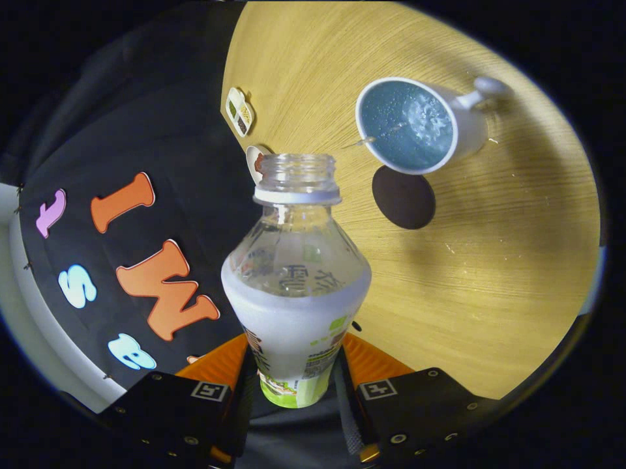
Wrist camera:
Operator: Tell me how much more distant the spot at pixel (190, 106) is than the dark round coaster at pixel (403, 197). (in inches) Use a full sentence.
Robot: Relative to the dark round coaster at pixel (403, 197), the spot at pixel (190, 106) is further back by 12.5 inches.
Operator: Tell me how much more distant the white cup at pixel (417, 124) is than the bottle at pixel (296, 286). (in inches) Use a full sentence.
Robot: Relative to the bottle at pixel (296, 286), the white cup at pixel (417, 124) is further back by 5.4 inches.
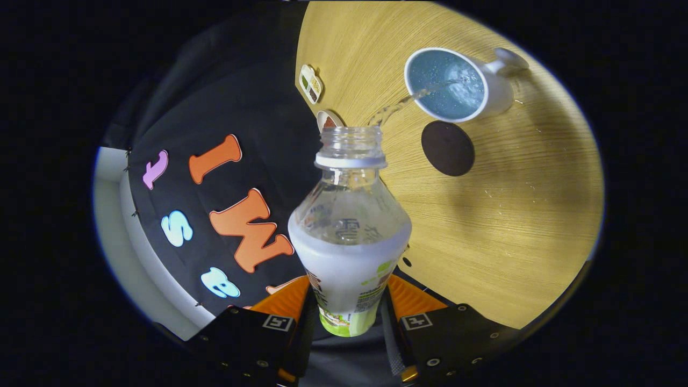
Operator: Tell me how much more distant the cup at pixel (457, 86) is than the bottle at pixel (349, 236). (in inches) Use a full sentence.
Robot: Relative to the bottle at pixel (349, 236), the cup at pixel (457, 86) is further back by 3.7 inches.
